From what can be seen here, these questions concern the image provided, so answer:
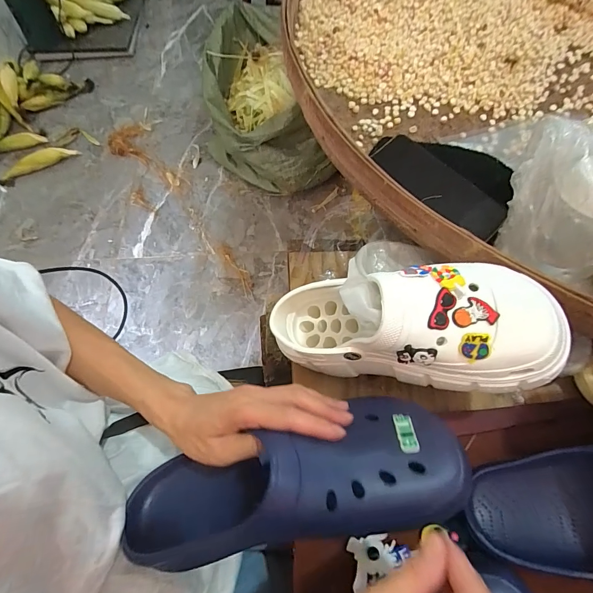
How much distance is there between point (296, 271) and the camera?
44.6 centimetres

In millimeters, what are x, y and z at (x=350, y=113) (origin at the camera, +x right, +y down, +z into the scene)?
(84, -286, 553)

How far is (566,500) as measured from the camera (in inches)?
12.21

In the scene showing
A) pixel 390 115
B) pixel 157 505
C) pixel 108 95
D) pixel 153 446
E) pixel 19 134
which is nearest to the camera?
pixel 157 505

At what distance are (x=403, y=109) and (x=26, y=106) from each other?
80.05 inches

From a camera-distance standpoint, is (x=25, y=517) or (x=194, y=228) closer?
(x=25, y=517)

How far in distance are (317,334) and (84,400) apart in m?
0.246

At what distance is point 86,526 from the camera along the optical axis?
269mm

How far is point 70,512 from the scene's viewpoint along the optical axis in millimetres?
255

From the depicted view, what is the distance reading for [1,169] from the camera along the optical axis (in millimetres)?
1565

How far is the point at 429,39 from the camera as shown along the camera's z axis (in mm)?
586

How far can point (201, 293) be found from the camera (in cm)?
121.2

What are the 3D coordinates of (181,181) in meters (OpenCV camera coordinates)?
(-0.469, -0.469, 1.448)

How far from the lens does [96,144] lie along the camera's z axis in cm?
161.9

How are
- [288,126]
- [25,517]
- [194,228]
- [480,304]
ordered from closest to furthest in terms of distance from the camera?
[25,517] → [480,304] → [288,126] → [194,228]

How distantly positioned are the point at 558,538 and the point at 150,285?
3.959 feet

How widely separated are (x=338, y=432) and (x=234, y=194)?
1.286m

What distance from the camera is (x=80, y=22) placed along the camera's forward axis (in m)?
2.019

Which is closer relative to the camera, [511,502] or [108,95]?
[511,502]

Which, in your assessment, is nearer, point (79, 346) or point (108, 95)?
point (79, 346)

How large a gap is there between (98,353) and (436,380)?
1.041 ft

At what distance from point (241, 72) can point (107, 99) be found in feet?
2.864

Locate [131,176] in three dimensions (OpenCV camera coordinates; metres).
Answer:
(-0.692, -0.502, 1.482)
